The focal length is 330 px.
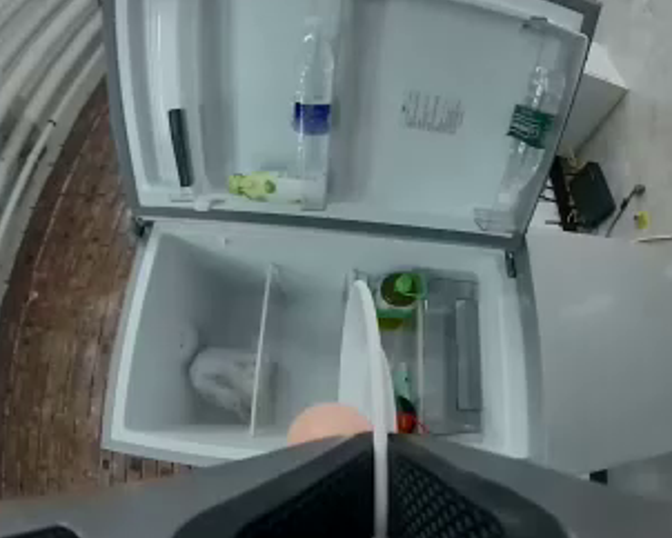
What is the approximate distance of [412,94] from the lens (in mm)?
494

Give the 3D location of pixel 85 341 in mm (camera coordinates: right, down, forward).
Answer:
(-971, 266, 1164)

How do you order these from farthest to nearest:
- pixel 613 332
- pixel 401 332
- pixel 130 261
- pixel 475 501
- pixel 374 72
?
pixel 130 261 > pixel 401 332 > pixel 613 332 > pixel 374 72 > pixel 475 501

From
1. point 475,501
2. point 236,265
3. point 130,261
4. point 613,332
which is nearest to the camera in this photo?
point 475,501

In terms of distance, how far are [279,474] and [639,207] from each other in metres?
1.430

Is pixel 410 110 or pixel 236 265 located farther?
pixel 236 265

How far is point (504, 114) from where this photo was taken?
1.623ft

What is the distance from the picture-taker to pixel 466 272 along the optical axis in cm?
79.5

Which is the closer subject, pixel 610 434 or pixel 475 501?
pixel 475 501

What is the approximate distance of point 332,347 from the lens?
1.038 meters

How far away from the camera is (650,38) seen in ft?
2.667

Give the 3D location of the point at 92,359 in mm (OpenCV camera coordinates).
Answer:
(-928, 327, 1140)

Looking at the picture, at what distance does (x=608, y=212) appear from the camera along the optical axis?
107.4 cm

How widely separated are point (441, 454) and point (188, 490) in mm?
68

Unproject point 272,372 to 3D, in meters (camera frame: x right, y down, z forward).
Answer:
(-0.198, 0.313, 1.007)

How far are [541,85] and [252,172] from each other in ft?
1.596

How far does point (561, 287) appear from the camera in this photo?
0.597 metres

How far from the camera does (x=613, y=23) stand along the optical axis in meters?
1.016

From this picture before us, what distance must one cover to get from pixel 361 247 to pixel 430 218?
0.184 metres

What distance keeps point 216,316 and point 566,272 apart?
3.078ft

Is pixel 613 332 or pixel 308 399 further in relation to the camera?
pixel 308 399

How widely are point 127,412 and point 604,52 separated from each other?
6.863 ft

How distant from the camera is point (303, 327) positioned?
1059 mm
